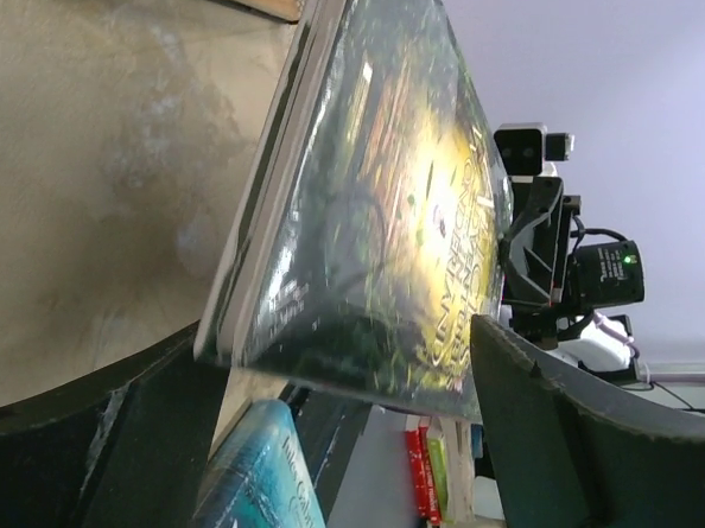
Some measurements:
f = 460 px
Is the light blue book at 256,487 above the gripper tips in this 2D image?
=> No
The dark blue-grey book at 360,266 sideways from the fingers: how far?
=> Right: 0.4 centimetres
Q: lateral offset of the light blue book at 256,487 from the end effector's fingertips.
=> Left: 5.6 centimetres
